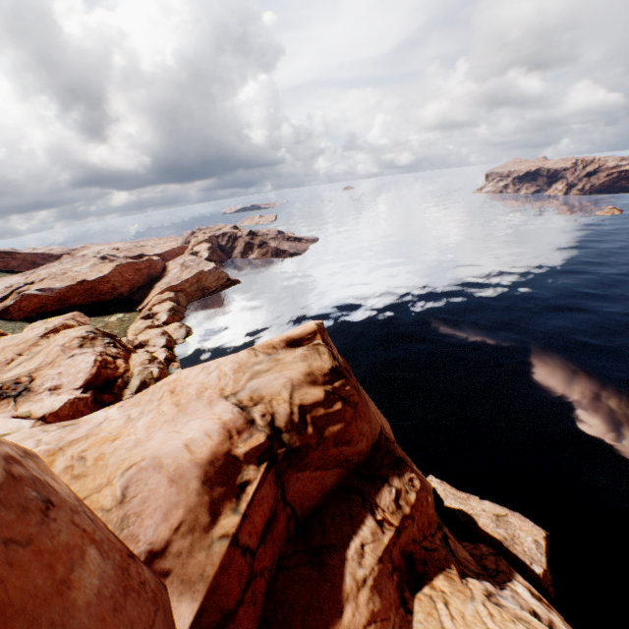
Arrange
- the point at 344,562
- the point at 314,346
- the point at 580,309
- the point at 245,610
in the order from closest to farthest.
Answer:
the point at 245,610 < the point at 344,562 < the point at 314,346 < the point at 580,309

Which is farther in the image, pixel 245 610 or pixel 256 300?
pixel 256 300

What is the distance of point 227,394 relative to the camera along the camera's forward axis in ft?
47.5

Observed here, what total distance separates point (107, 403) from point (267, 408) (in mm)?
39912

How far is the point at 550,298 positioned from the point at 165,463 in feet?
230

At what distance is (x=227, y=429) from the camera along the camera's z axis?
12.2 m

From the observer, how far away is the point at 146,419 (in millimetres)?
13695

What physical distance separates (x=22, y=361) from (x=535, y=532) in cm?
6816

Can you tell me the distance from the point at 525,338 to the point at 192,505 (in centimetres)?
5353

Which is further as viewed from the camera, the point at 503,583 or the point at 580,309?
the point at 580,309

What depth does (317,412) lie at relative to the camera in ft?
47.3

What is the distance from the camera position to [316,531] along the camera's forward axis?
12164mm

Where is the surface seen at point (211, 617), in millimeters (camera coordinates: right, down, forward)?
(-2676, 7901, 8195)

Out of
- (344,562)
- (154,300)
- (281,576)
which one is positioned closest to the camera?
(281,576)

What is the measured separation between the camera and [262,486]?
36.5 ft

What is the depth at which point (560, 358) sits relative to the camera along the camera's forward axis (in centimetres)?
4353

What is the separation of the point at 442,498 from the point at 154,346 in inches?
2058

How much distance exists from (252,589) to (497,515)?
82.7 ft

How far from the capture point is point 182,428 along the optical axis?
41.0 feet

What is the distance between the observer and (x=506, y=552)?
2186cm

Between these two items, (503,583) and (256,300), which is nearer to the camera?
(503,583)

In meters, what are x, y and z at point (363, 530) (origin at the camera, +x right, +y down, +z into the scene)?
(1.89, 8.37, 12.20)

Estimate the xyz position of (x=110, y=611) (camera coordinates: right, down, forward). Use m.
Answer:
(-2.44, 3.56, 3.77)
